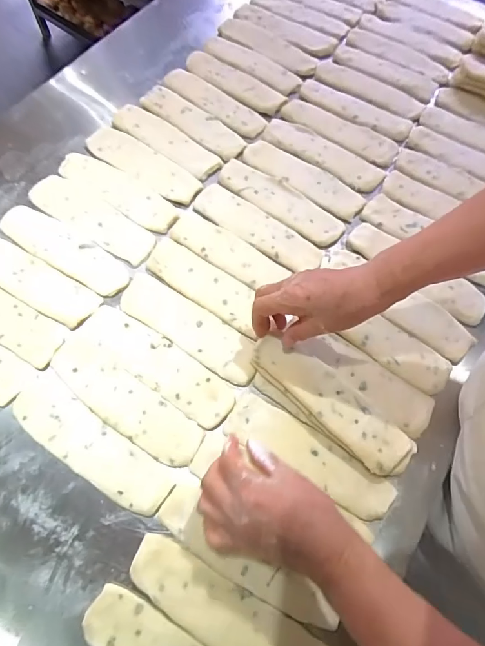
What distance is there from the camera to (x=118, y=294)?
1.709ft

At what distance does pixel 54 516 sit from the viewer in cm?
41.8

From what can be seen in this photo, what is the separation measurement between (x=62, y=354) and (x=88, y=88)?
1.545 feet

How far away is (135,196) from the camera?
22.80 inches

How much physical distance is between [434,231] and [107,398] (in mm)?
379

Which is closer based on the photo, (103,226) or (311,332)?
(311,332)

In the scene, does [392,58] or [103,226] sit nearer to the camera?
[103,226]

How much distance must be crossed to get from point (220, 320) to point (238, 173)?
0.794ft

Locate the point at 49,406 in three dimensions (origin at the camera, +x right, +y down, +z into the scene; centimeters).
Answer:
(-21.8, 9.4, 45.2)

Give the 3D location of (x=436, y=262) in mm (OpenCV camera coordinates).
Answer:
(170, -53, 352)

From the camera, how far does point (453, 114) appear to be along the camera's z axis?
2.247 feet

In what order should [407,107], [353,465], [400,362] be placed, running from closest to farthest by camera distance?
[353,465] → [400,362] → [407,107]

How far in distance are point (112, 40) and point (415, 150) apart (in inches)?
20.98

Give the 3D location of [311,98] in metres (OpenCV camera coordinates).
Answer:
(0.119, -0.386, 0.690)

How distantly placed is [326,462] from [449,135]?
57.3 centimetres

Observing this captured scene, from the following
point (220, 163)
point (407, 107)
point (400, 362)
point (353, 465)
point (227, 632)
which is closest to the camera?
point (227, 632)

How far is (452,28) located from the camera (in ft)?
2.56

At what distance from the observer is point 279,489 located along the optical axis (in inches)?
13.17

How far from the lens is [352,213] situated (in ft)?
1.93

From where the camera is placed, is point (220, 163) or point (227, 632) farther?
point (220, 163)

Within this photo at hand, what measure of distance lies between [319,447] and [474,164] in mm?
519

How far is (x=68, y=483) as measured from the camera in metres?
0.43

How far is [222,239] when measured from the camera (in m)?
0.56
